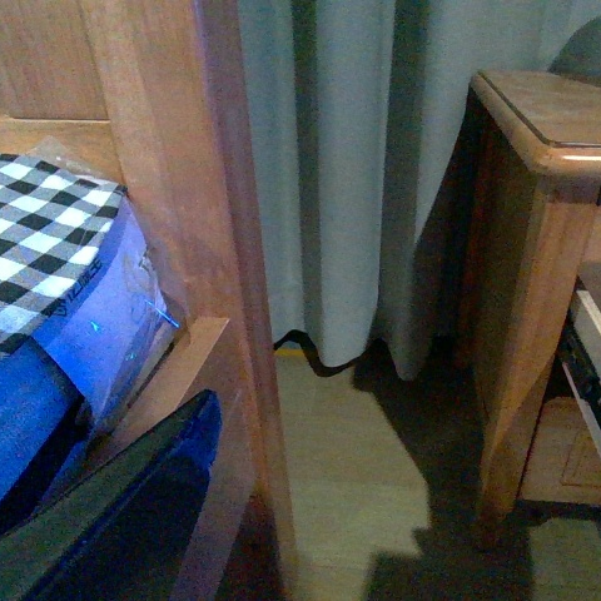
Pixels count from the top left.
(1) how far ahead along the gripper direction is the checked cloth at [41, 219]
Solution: 14.7 centimetres
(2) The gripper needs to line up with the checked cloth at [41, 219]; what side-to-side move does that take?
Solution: left: 16.5 centimetres
